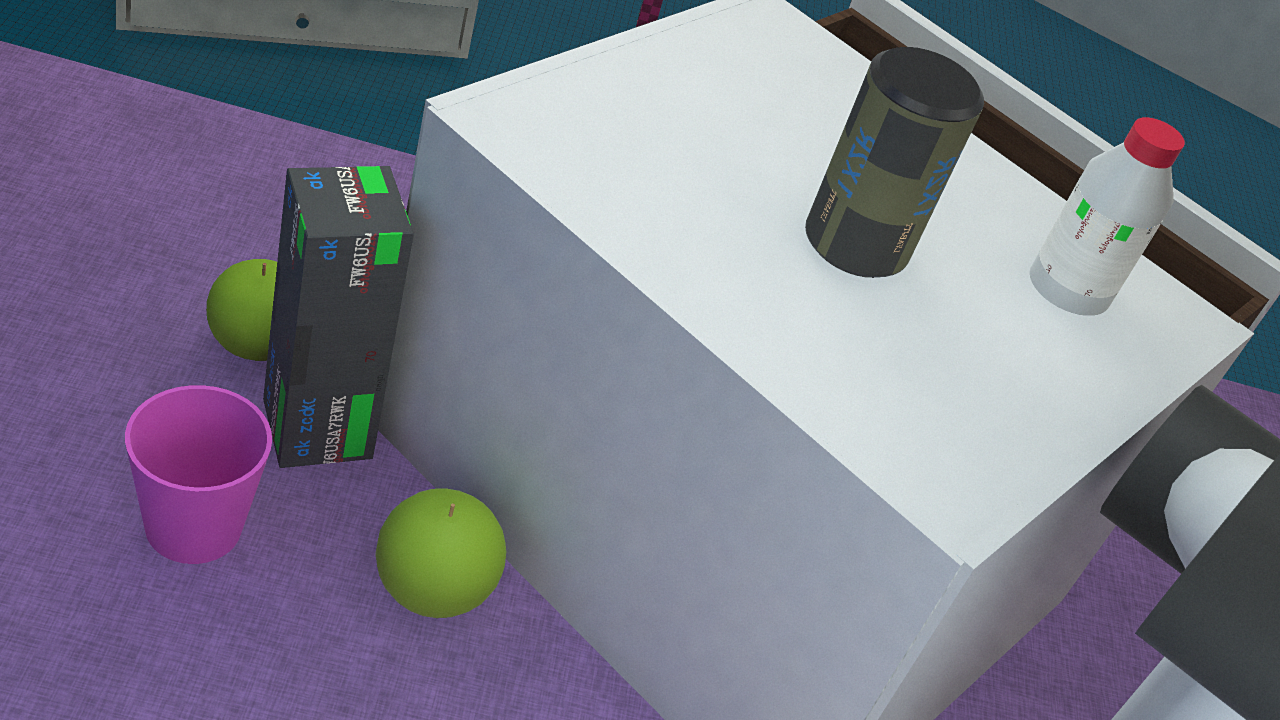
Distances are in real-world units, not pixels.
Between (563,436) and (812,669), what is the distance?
0.686ft

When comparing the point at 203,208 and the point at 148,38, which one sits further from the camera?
the point at 148,38

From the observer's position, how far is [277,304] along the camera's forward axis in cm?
100.7

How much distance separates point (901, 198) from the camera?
845 millimetres

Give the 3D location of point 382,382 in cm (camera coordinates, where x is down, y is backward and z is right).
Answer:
(1.5, -101.7, -17.3)

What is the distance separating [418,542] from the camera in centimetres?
94.2

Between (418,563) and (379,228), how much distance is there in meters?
0.208

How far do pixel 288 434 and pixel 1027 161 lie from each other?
0.570 meters

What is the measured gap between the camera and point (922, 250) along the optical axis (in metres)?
0.924

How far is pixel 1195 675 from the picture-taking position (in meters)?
0.551

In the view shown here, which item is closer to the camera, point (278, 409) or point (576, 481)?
point (576, 481)

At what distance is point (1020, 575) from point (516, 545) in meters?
0.335

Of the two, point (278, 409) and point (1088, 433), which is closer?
point (1088, 433)

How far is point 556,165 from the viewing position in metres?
0.896

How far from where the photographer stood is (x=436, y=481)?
1.063 meters

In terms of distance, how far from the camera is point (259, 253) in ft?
3.914

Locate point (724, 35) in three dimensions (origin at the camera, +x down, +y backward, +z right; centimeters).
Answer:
(-22.4, -104.7, 5.8)

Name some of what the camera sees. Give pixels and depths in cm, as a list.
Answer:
- box (334, 312): 95.5 cm
- can (893, 161): 83.0 cm
